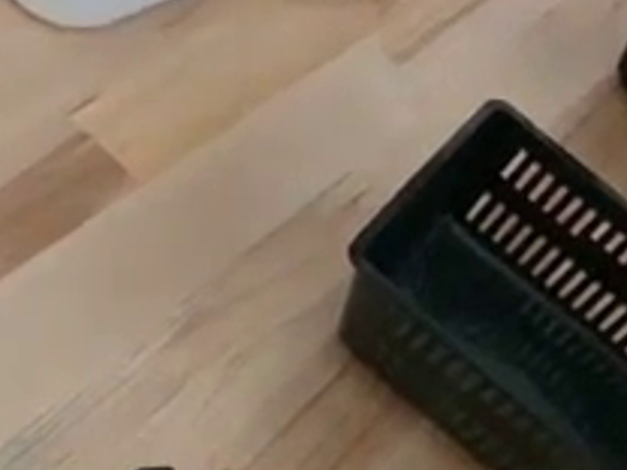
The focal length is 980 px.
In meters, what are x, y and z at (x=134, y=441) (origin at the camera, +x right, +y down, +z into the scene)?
(-0.056, 0.065, 0.299)

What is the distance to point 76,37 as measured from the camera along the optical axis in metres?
0.390

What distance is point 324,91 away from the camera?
0.428 metres

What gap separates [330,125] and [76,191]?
0.119 metres

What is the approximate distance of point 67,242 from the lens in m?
0.333

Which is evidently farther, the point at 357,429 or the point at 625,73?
the point at 625,73

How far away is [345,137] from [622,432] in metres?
0.164

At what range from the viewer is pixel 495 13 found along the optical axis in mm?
515

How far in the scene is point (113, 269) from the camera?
0.333m

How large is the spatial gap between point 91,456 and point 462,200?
0.182 metres

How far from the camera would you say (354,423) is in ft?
1.102

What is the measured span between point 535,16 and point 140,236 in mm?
277

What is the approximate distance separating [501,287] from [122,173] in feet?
0.514

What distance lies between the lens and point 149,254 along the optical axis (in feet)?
1.128

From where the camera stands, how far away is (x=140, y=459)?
29.7cm

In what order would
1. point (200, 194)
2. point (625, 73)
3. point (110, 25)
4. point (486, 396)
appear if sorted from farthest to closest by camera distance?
point (625, 73)
point (110, 25)
point (200, 194)
point (486, 396)

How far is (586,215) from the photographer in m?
0.379

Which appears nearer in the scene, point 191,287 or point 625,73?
point 191,287

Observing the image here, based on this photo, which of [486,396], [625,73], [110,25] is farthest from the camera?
[625,73]

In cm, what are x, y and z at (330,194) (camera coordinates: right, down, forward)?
(0.6, -1.5, 39.4)

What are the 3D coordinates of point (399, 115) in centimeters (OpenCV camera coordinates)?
(3.7, -5.1, 43.8)

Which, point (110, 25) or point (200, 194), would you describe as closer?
point (200, 194)

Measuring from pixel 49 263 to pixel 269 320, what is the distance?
7.9cm
